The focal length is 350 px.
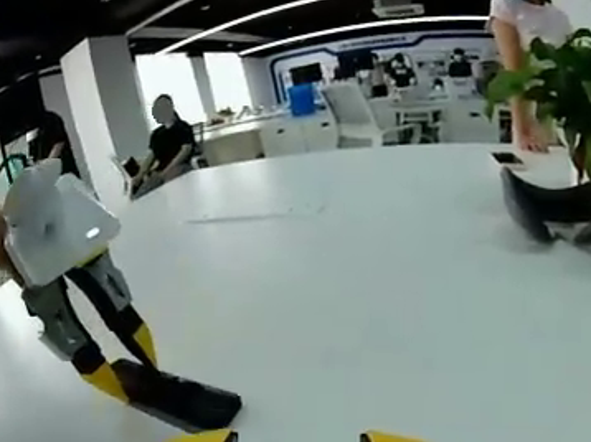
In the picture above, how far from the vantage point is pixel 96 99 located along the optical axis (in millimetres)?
3340

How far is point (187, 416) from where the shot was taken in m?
0.22

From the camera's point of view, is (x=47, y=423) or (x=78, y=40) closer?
(x=47, y=423)

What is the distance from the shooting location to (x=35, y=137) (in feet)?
6.55

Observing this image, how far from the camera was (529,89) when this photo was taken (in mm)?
424

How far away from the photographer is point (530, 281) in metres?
0.30

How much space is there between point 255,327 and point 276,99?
5511 mm

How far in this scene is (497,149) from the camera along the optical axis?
85.3 centimetres

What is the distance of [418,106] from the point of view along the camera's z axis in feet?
8.64

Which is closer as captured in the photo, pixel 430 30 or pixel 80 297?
pixel 80 297

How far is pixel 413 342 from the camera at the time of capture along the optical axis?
26.7 centimetres

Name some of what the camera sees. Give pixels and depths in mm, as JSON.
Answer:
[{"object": "remote", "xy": [180, 401], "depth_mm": 237}, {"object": "table", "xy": [423, 319], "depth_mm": 292}]

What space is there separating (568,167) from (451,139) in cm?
196.3

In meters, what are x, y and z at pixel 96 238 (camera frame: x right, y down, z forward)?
(-0.128, 0.008, 0.198)

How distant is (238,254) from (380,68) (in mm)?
5120

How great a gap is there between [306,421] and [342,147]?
2.22 meters

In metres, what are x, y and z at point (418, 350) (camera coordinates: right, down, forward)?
(0.101, 0.104, 0.257)
